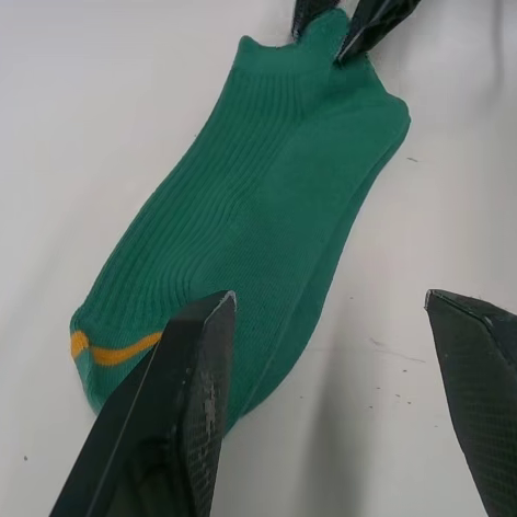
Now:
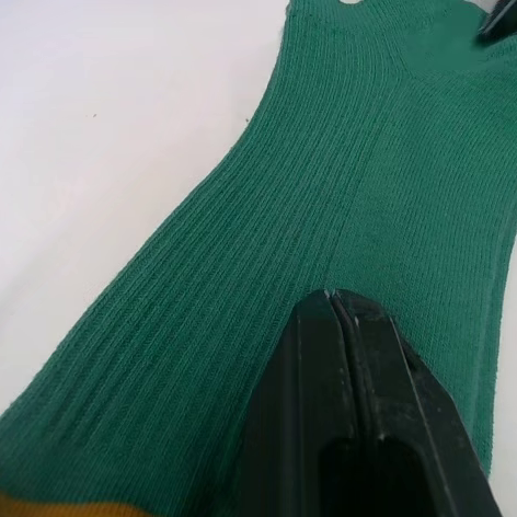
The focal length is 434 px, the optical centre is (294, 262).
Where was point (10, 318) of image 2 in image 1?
[39, 271]
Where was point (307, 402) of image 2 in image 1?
on the gripper
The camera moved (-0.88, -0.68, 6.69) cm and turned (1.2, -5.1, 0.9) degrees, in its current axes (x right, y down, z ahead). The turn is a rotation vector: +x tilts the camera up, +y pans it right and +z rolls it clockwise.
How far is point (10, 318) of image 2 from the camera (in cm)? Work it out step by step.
Match in image 1: (39, 271)
Lens distortion: small
With the camera's turn undone = (39, 271) rotated by (-1.2, 5.1, -0.9) degrees = (89, 283)
Disparity in x = 89 - 10 = 79 px
Pixels from centre = 89 - 294 = -205 px
Depth = (focal length · move right - pixels from centre · move ahead) / disparity = (434 · (-0.88) - (-205) · 6.69) / 79 = (-381.92 - (-1371.45)) / 79 = 989.53 / 79 = 12.5 cm
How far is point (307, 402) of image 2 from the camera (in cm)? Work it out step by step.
Match in image 1: it moves with the camera, so can't triangulate
Depth by eye ≈ 5.9 cm
